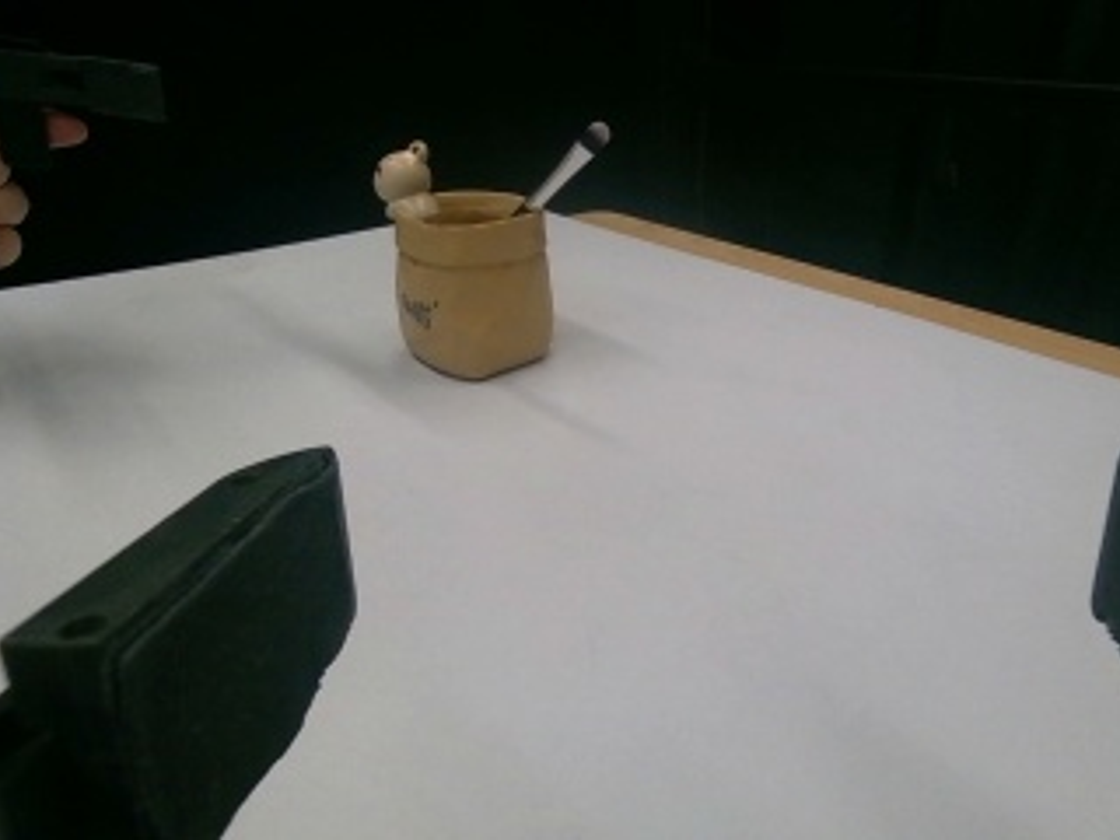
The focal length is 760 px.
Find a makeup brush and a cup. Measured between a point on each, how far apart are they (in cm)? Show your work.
Makeup brush: at (575, 155), depth ≈ 35.0 cm
Cup: at (474, 253), depth ≈ 35.2 cm
Offset across the image ≈ 6.5 cm
Depth offset = 35.2 − 35.0 = 0.2 cm
Distance = √(offset across the image² + depth offset²) = √(6.5² + 0.2²) = 6.5 cm
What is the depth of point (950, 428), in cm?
34.0
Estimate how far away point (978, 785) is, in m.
0.181
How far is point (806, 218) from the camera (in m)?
1.598
